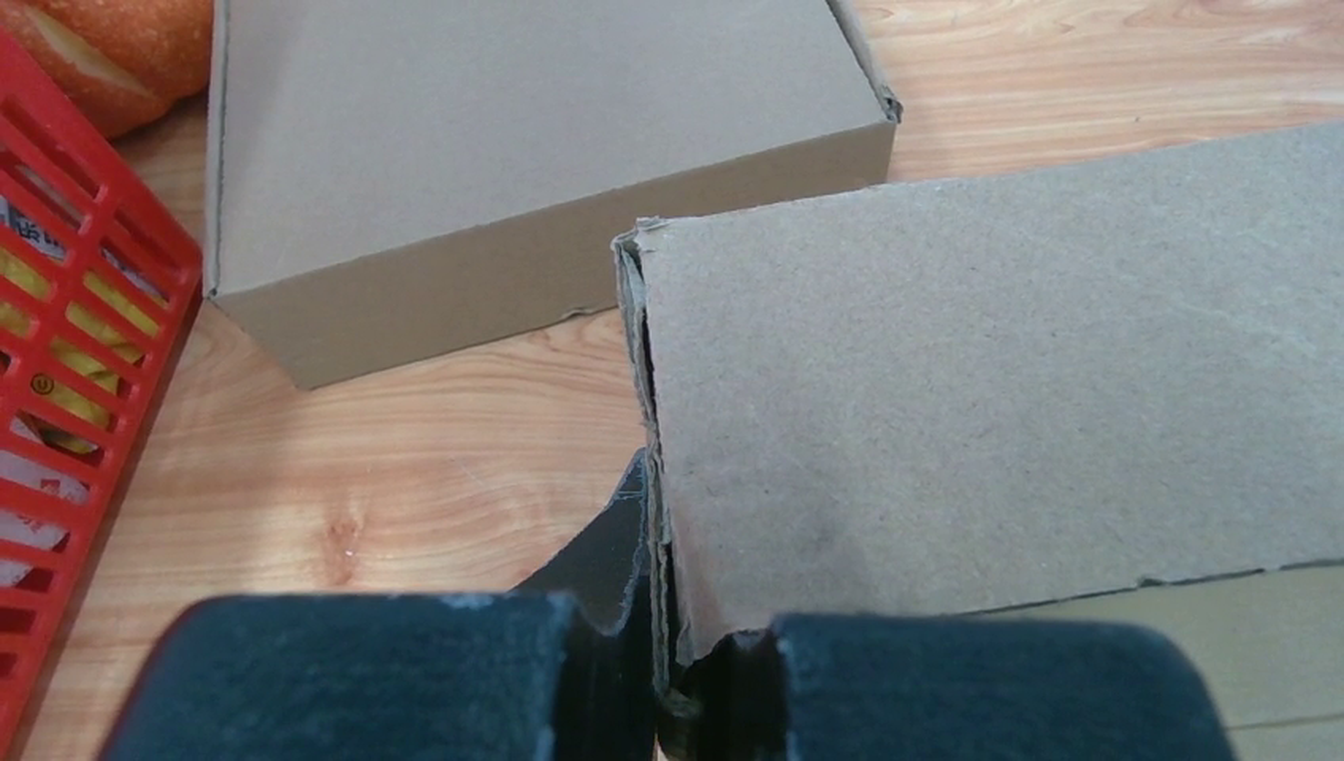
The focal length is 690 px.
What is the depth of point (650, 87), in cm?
26.6
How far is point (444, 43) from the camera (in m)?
0.29
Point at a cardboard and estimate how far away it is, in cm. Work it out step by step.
Pixel: (450, 138)
Edge pixels: (210, 193), (823, 193)
Apparent size = 823 − 210 = 613 px
Actual size ≈ 24.0 cm
Distance from the camera = focal length × actual size / apparent size = 690 × 24.0 / 613 = 27.0 cm
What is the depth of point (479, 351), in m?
0.30
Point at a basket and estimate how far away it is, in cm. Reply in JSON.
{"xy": [100, 257], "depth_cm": 25.5}
